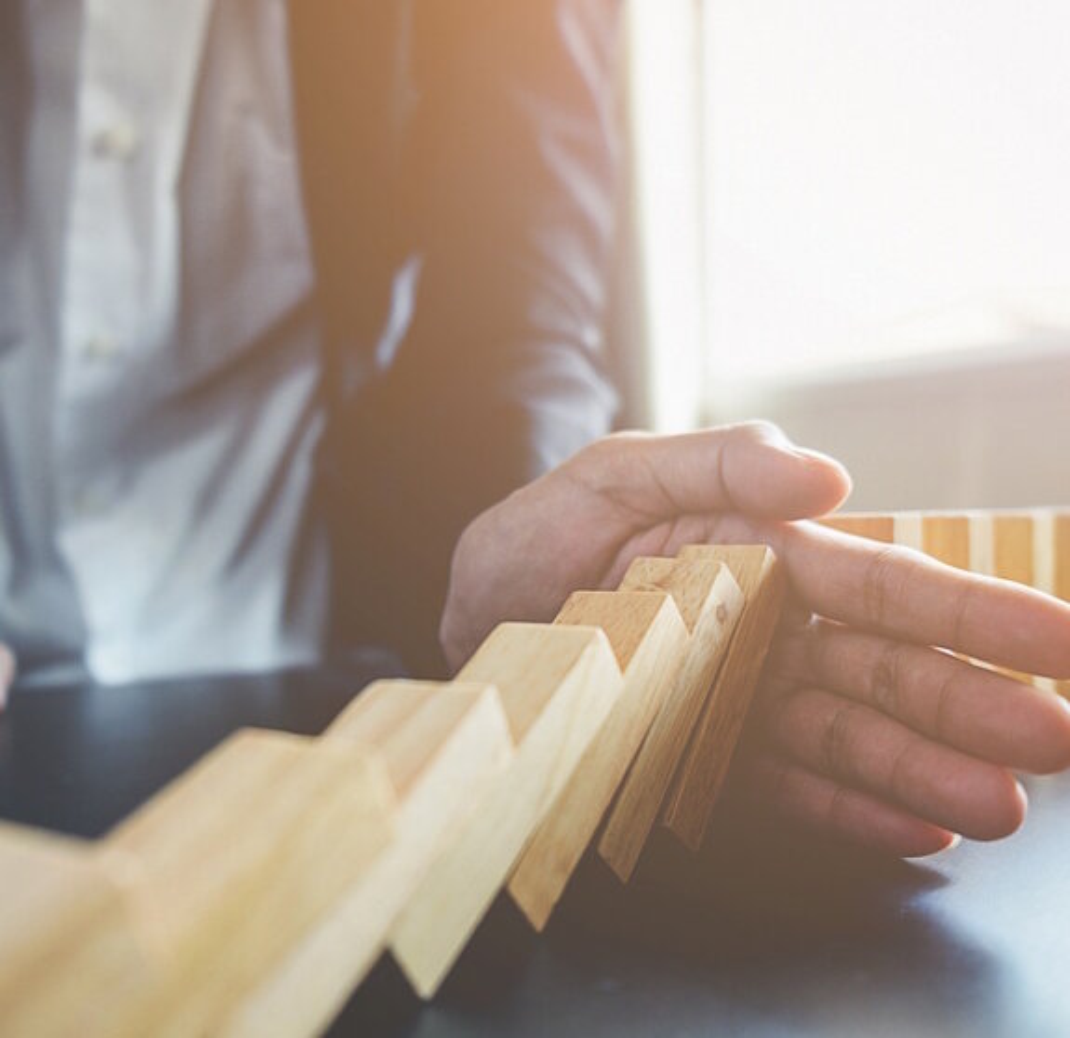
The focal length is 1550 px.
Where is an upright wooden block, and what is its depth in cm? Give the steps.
Position in the image: (536, 772)
Endpoints: (417, 988), (581, 627)
Apparent size = sqrt((581 - 417)**2 + (988 - 627)**2) = 397 px
Physical size ~ 7.2 cm
Depth = focal length * physical size / apparent size = 1550 * 7.2 / 397 = 28.1 cm
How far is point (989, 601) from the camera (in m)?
0.341
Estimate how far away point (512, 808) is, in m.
0.278
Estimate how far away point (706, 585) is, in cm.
33.8
